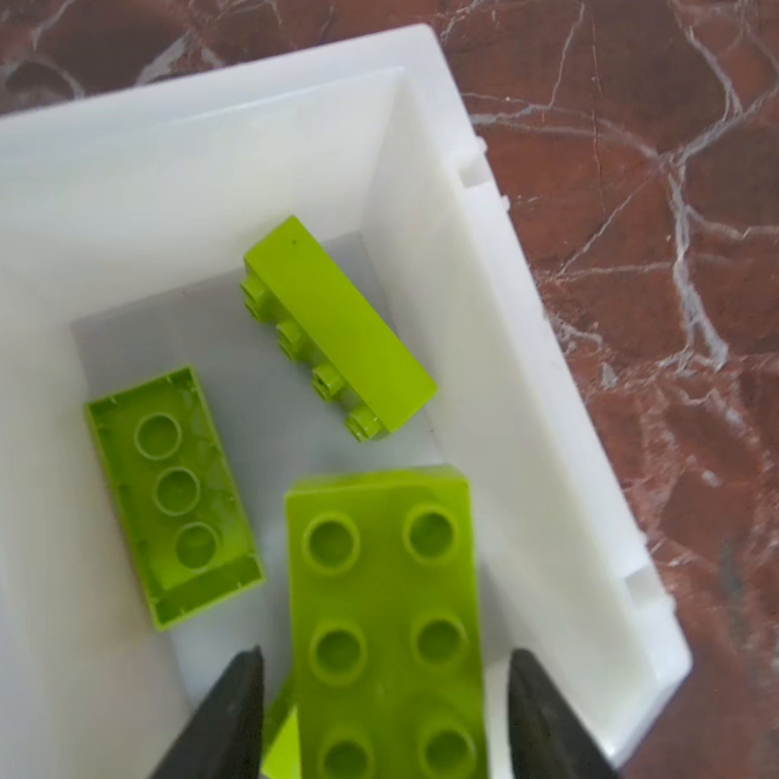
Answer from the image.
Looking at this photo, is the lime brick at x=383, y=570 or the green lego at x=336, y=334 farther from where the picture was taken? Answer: My answer is the green lego.
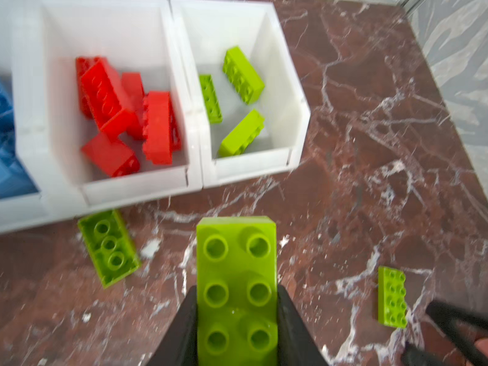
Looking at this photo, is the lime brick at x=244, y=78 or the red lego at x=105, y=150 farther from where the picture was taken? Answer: My answer is the lime brick.
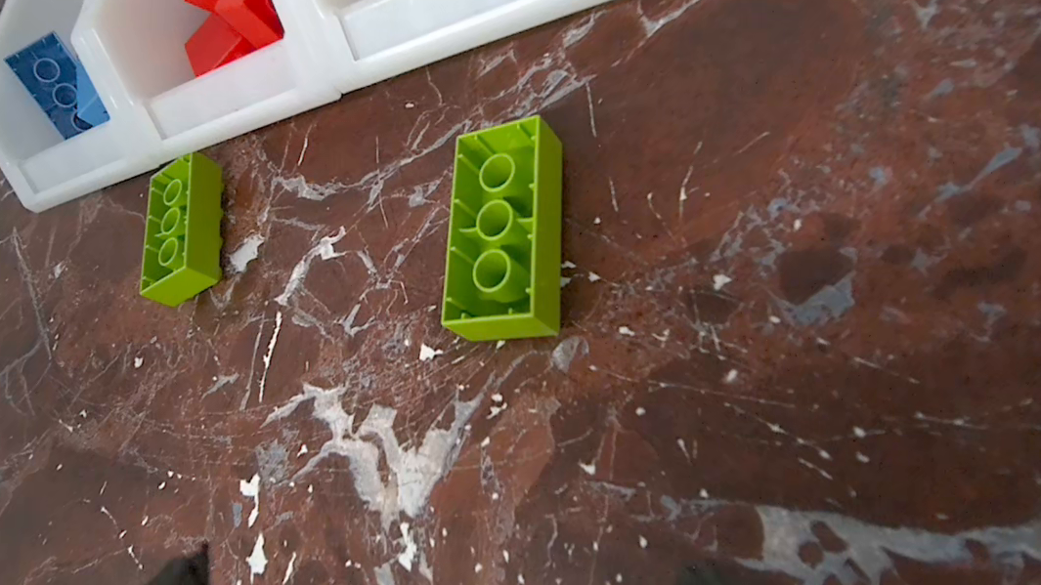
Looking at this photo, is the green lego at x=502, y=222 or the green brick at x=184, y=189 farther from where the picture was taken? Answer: My answer is the green brick.
